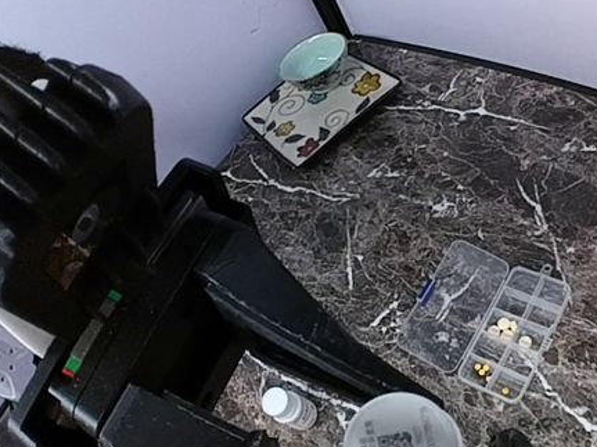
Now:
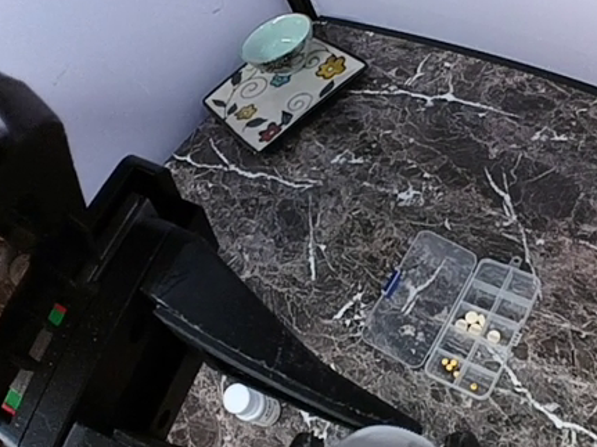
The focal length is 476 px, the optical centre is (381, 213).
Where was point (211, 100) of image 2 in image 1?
[250, 117]
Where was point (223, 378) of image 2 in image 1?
[262, 381]
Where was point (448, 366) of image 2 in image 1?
[480, 370]
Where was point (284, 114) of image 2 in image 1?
[322, 130]
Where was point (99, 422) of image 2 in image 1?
[150, 386]
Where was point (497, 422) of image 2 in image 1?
[528, 426]
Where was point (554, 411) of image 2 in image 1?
[584, 415]
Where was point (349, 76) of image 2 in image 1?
[384, 93]
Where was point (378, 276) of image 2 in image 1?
[414, 285]
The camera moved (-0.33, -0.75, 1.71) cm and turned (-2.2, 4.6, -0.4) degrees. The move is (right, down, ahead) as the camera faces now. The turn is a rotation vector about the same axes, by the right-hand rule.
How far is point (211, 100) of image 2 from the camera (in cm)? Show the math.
In image 1: (250, 117)
Lens distortion: too large to triangulate
Depth by eye ≈ 73.3 cm
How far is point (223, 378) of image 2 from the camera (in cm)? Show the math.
In image 1: (262, 381)
Lens distortion: too large to triangulate
Depth by eye ≈ 47.3 cm
